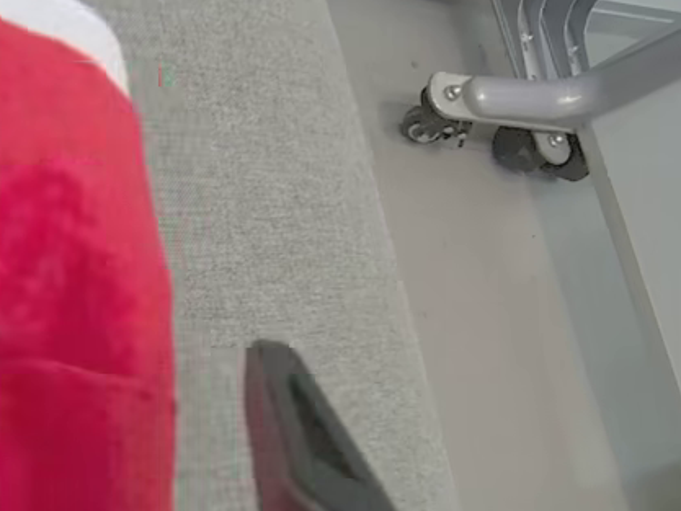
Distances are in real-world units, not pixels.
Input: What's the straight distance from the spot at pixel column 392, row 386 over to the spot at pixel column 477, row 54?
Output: The distance is about 28.2 inches.
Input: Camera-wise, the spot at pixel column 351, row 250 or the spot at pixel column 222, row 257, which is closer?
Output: The spot at pixel column 222, row 257 sits closer.
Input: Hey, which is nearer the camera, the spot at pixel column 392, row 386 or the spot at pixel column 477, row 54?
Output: the spot at pixel column 392, row 386
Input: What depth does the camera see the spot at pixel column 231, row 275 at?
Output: 8.4 inches, roughly.
